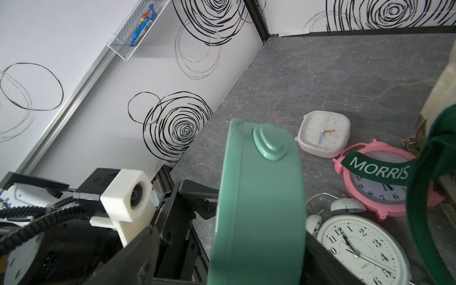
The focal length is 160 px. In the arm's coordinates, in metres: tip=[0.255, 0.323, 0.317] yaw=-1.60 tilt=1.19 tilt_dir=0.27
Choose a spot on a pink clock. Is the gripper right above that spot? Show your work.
Pink clock: at (382, 197)
Where the gripper would land: (319, 256)
Offset right in the picture ≈ 0.121 m
Offset up in the picture ≈ 0.072 m
Picture right, in the arm's axes = (cos(yaw), sin(yaw)) = (cos(-1.60), sin(-1.60)) = (-0.029, -1.000)
Picture up, in the arm's axes = (-sin(yaw), cos(yaw)) = (1.000, -0.029)
Move = offset right × picture right + offset up × picture up = 0.121 × (-0.029, -1.000) + 0.072 × (1.000, -0.029) = (0.068, -0.123) m
Target = tip + move = (0.255, 0.323) + (0.068, -0.123) = (0.323, 0.200) m
Length of the move = √(0.068² + (-0.123)²) = 0.141 m
Lined up (within 0.02 m)? 0.141 ≥ 0.02, so no
